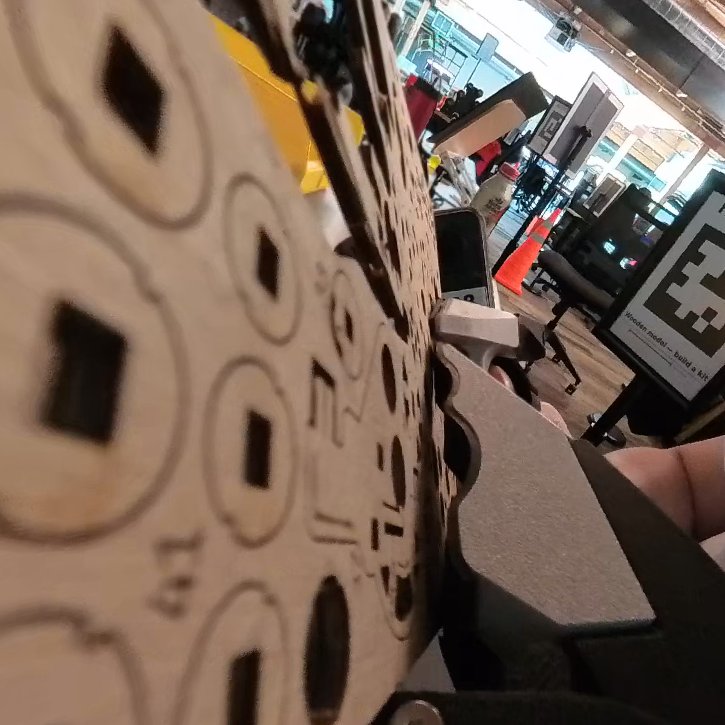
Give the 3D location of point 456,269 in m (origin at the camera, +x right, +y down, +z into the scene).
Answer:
(0.061, -0.055, 0.296)

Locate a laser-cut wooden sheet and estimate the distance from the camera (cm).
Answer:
(58, 315), 3.4 cm

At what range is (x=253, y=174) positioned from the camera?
0.183 ft

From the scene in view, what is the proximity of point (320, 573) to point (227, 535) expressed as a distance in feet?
0.05

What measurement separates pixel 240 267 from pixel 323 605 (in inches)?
1.38

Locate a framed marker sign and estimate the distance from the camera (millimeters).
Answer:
[724, 297], 657 millimeters

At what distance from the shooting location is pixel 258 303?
1.98 inches

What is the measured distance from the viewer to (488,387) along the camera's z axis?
0.11m

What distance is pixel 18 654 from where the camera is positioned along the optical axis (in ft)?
0.08

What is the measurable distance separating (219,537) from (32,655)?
0.052 ft

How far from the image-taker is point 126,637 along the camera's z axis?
29mm

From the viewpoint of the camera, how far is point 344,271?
2.76 inches

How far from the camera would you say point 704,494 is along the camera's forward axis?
1.209 feet

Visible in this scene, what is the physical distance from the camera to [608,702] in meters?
0.05

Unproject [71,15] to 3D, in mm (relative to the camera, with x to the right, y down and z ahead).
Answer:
(-20, -25, 41)
